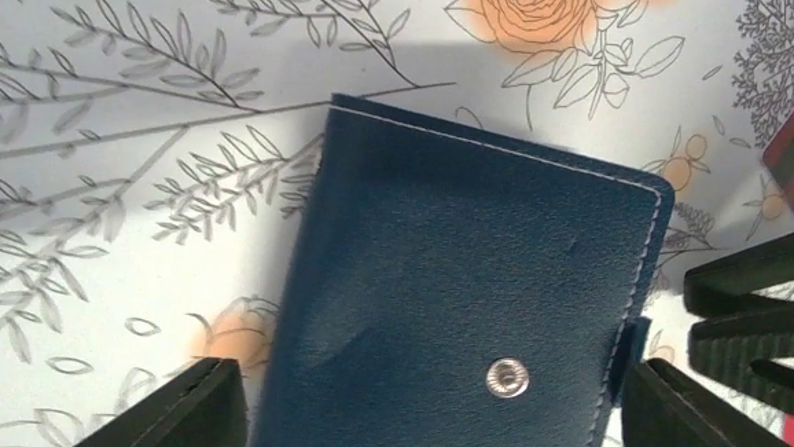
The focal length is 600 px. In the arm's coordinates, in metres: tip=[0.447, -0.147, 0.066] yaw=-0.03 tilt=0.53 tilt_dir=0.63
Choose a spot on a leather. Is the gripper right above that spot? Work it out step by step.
Leather: at (477, 246)
Where the gripper would land: (364, 316)
Error right in the picture ≈ 0.023 m
Error up in the picture ≈ 0.015 m
Picture right, in the arm's axes = (cos(yaw), sin(yaw)) = (cos(-0.03), sin(-0.03)) = (1.000, -0.030)
Picture up, in the arm's axes = (-sin(yaw), cos(yaw)) = (0.030, 1.000)
Move = error right × picture right + error up × picture up = 0.023 × (1.000, -0.030) + 0.015 × (0.030, 1.000) = (0.023, 0.014) m
New position = tip + move = (0.447, -0.147) + (0.023, 0.014) = (0.470, -0.133) m
Distance to move = √(0.023² + 0.014²) = 0.027 m
Lined up (within 0.02 m)? 0.027 ≥ 0.02, so no
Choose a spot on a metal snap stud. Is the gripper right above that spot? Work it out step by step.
Metal snap stud: at (506, 380)
Where the gripper would land: (364, 316)
Error right in the picture ≈ 0.028 m
Error up in the picture ≈ -0.015 m
Picture right, in the arm's axes = (cos(yaw), sin(yaw)) = (cos(-0.03), sin(-0.03)) = (1.000, -0.030)
Picture up, in the arm's axes = (-sin(yaw), cos(yaw)) = (0.030, 1.000)
Move = error right × picture right + error up × picture up = 0.028 × (1.000, -0.030) + (-0.015) × (0.030, 1.000) = (0.028, -0.016) m
New position = tip + move = (0.447, -0.147) + (0.028, -0.016) = (0.475, -0.163) m
Distance to move = √(0.028² + (-0.016)²) = 0.032 m
Lined up (within 0.02 m)? 0.032 ≥ 0.02, so no
